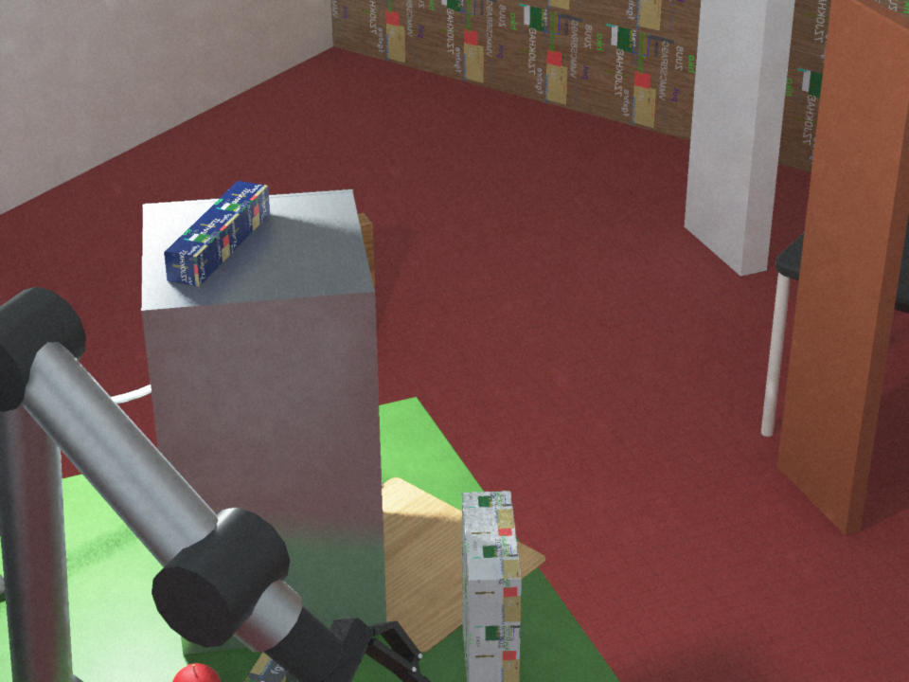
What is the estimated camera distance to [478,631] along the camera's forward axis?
6.370 ft

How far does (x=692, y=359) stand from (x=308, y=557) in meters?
2.310

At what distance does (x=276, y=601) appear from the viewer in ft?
4.838

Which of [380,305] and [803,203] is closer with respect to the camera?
[380,305]

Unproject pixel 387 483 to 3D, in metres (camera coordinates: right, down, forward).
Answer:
(-0.096, 0.205, 2.409)

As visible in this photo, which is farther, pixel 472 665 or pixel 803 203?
pixel 803 203

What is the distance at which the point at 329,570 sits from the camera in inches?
81.51

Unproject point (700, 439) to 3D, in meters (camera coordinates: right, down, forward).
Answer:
(0.575, 0.229, 3.922)

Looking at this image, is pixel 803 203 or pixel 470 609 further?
pixel 803 203

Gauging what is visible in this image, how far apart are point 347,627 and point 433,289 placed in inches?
118.30

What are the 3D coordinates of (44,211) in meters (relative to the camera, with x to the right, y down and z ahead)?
(-1.204, -0.380, 4.933)

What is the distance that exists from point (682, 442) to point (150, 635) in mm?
1999

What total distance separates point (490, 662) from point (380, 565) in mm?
200

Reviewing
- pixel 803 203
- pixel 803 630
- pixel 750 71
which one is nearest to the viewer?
pixel 803 630

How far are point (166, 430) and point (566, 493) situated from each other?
1.922 metres

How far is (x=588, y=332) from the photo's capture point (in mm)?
4331

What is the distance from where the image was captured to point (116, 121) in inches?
205.16

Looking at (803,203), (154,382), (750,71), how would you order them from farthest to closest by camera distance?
1. (803,203)
2. (750,71)
3. (154,382)

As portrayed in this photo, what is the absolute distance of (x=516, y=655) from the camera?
77.29 inches

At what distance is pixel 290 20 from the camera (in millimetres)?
5775

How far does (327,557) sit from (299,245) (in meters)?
0.389

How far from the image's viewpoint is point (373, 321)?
189.4cm

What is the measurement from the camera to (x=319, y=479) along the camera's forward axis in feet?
6.550
